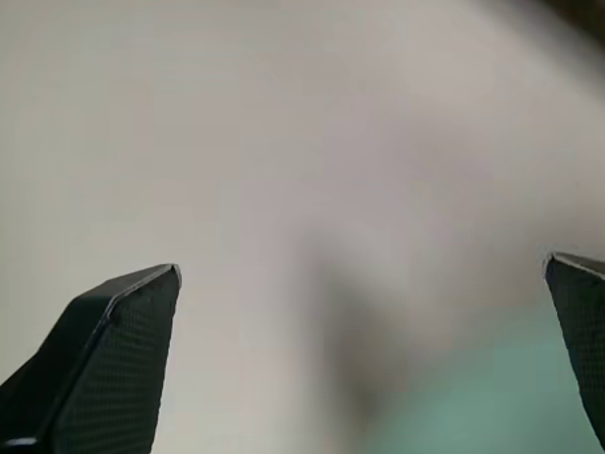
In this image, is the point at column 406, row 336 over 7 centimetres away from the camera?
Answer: yes
